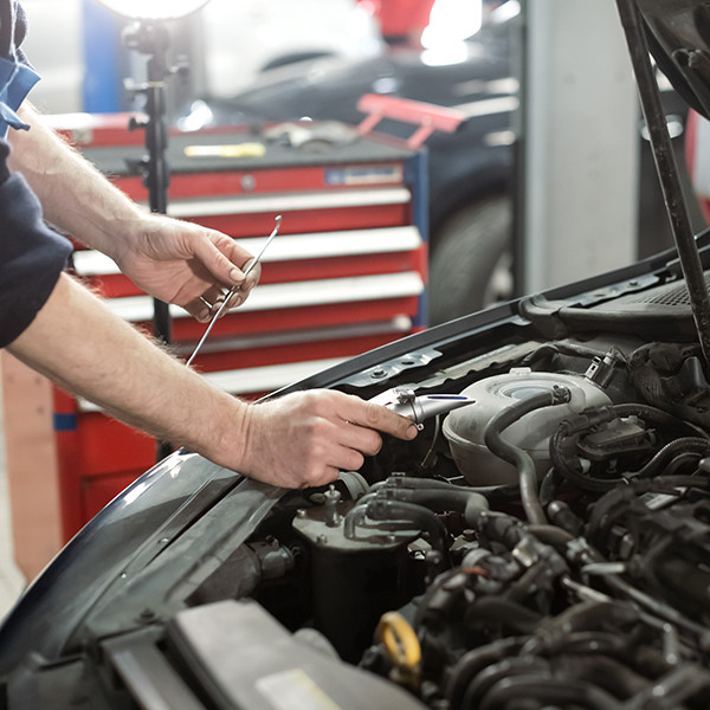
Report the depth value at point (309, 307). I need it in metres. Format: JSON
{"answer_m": 2.4}

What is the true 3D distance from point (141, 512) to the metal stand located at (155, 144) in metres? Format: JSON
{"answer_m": 0.7}

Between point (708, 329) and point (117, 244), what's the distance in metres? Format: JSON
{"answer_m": 0.6}

